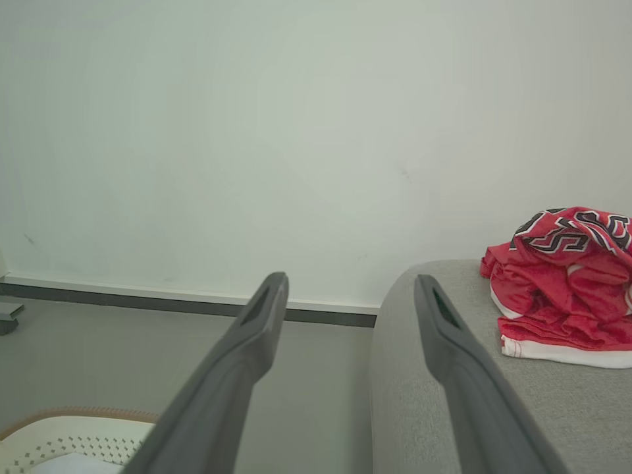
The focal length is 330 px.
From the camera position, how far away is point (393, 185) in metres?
0.696

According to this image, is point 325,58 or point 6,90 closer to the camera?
point 325,58

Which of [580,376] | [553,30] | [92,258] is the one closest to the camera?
[580,376]

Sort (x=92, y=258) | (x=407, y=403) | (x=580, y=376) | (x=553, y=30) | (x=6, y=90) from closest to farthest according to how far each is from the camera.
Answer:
(x=580, y=376), (x=407, y=403), (x=553, y=30), (x=6, y=90), (x=92, y=258)

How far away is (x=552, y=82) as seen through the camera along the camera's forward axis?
1.885 feet

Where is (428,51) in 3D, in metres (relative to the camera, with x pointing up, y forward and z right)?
(0.344, 0.594, 0.208)

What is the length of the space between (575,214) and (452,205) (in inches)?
16.77

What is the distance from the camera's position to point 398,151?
66.8 cm

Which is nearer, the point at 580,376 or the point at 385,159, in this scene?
the point at 580,376

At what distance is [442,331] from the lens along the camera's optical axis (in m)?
0.078

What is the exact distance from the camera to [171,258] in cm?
84.0

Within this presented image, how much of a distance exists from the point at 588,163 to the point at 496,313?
0.513 metres

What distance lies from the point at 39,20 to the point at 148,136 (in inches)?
11.04

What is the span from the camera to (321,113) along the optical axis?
66.4 cm

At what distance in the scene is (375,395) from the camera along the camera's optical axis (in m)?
0.460

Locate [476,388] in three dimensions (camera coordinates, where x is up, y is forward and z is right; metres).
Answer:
(-0.032, 0.063, 0.034)

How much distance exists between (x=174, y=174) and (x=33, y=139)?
0.314 m

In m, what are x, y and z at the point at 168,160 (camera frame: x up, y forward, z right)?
(0.163, 0.742, -0.315)

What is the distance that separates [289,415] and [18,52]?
2.951ft

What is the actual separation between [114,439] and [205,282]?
429mm

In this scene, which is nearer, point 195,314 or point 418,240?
point 418,240

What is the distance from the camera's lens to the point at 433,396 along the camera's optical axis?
288mm

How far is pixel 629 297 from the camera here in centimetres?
26.4
